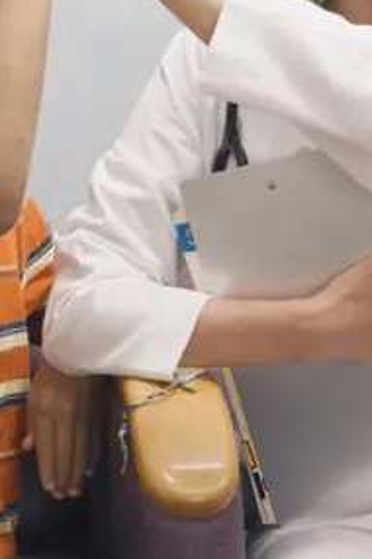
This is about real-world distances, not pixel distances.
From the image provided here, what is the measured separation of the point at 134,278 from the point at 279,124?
221 mm

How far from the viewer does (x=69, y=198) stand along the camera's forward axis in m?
1.92

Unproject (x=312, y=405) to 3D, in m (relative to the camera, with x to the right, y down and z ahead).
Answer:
(0.13, 0.13, 1.39)

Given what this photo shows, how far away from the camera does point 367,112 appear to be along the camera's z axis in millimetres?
1171

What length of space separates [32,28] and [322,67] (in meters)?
0.25

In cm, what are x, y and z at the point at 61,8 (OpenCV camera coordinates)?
(-17, -38, 188)

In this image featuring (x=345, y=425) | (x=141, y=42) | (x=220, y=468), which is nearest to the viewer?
(x=220, y=468)

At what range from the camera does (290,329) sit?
1.30 meters

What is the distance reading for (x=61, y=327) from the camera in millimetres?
1376

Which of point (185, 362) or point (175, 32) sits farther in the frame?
point (175, 32)

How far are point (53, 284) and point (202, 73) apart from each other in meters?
0.31

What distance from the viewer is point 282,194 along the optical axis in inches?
50.0

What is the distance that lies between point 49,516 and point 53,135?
577mm

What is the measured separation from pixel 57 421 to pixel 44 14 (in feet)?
1.44

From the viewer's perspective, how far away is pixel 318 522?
140cm

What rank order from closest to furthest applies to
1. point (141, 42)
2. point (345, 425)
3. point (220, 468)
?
point (220, 468) < point (345, 425) < point (141, 42)

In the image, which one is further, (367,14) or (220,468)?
(367,14)

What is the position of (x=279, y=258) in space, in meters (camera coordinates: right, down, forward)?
(0.09, -0.02, 1.32)

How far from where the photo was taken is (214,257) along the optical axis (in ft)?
4.39

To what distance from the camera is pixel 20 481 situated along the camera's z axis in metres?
1.44

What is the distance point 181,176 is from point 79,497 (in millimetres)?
398

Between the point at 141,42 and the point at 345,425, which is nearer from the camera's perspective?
the point at 345,425

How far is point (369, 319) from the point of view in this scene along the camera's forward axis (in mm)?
1283
